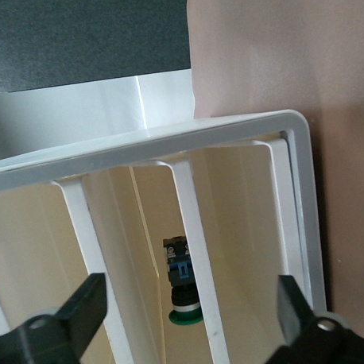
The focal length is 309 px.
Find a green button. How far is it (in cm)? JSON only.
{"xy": [182, 293], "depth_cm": 29.0}
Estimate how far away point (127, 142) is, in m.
0.19
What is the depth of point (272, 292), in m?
0.31
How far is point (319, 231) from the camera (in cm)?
23.1
